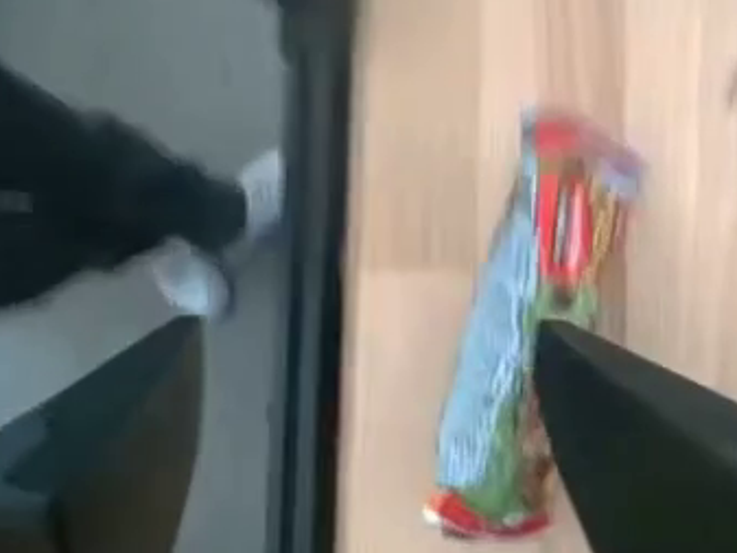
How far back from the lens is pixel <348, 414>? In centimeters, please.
25.3 cm or so.
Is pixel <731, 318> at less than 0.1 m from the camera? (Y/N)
N
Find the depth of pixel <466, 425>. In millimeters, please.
I'd say 212 mm.
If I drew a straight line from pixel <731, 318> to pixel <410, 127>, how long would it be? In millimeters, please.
Just about 116 mm.
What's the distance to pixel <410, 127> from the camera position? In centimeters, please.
About 25.1 cm from the camera.
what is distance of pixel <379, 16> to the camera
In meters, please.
Estimated at 0.259 m.
